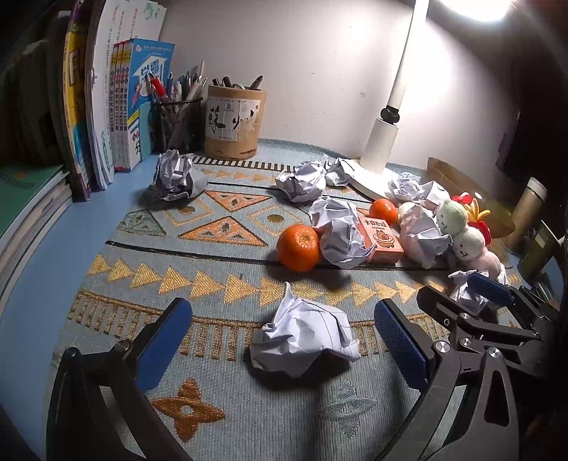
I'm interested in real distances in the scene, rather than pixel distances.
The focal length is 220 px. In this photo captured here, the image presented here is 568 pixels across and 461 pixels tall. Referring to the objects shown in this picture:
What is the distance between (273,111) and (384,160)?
22.9cm

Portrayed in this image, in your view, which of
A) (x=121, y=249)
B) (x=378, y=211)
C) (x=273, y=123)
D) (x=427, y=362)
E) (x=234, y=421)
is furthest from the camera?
(x=273, y=123)

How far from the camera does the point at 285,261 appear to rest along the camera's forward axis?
0.581 feet

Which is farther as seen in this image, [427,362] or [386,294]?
[386,294]

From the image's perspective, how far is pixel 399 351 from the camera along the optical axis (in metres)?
0.077

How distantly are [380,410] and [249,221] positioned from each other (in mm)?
213

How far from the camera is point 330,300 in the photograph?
17.2cm

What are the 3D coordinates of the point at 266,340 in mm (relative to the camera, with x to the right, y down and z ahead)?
(-9, 60, 117)

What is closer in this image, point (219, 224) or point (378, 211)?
point (219, 224)

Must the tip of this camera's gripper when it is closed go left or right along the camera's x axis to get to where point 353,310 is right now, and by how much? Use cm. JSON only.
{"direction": "right", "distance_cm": 5.9}

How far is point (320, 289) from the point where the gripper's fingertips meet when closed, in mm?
59

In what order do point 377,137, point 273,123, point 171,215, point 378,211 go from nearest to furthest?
point 171,215
point 378,211
point 377,137
point 273,123

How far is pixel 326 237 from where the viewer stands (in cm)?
17.3

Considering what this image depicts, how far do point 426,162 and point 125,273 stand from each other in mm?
614

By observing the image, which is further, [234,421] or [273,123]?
[273,123]

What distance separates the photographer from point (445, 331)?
156mm

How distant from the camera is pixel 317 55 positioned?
11.58 inches

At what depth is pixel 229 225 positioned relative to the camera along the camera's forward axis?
0.219 metres

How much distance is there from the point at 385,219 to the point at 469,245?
112 millimetres

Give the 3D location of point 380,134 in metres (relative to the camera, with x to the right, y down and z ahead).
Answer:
(0.174, -0.180, 0.328)

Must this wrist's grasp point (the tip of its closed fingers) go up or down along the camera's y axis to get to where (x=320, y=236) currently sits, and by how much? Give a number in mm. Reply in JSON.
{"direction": "up", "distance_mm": 35}

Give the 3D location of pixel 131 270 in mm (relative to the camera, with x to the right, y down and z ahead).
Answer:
(-129, 29, 154)

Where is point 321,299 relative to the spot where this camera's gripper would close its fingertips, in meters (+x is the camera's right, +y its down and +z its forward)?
(0.033, 0.016, 0.041)

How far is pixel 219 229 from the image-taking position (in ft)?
0.700

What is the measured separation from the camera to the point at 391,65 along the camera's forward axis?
293mm

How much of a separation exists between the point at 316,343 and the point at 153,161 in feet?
1.172

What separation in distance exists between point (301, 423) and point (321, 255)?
5.13 inches
